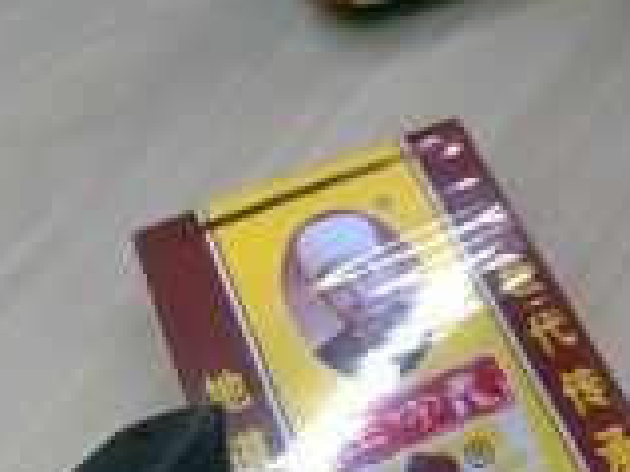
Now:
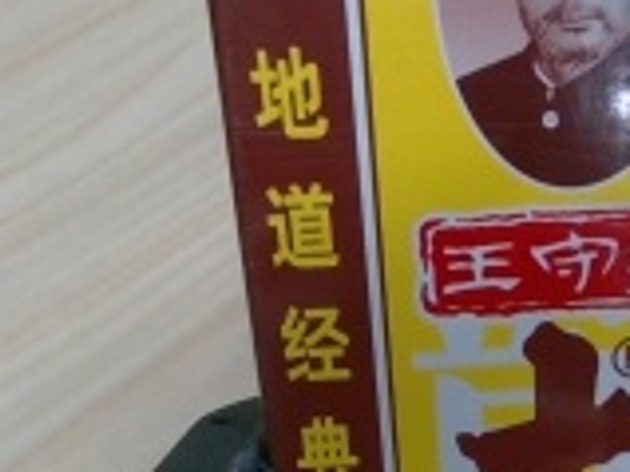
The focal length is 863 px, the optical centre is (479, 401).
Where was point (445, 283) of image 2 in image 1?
moved
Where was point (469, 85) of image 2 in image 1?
moved
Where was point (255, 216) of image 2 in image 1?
moved
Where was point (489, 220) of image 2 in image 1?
moved
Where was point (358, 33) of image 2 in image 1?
moved
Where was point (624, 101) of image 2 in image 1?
moved
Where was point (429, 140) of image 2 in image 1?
moved
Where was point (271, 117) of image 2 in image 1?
moved
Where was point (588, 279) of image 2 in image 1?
moved
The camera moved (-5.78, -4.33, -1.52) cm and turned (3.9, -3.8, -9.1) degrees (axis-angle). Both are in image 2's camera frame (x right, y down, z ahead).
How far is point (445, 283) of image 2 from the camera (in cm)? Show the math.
Same point in image 1: it moved, so can't triangulate
Estimated depth ≈ 7.0 cm
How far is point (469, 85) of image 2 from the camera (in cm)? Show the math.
Same point in image 1: it moved, so can't triangulate
Estimated depth ≈ 6.3 cm
